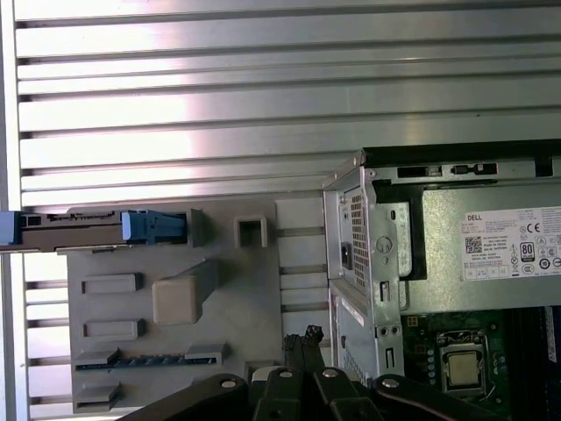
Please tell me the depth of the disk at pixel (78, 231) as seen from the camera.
8.3 inches
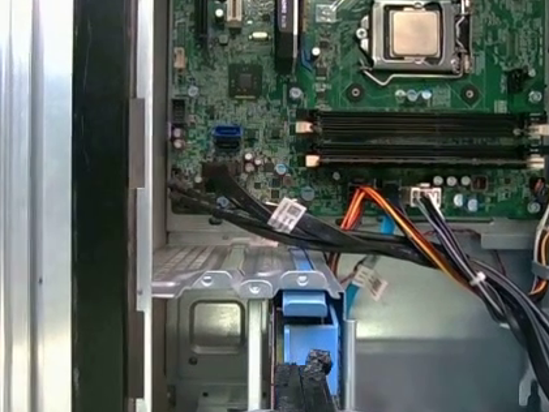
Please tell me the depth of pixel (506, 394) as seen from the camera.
14.3 inches
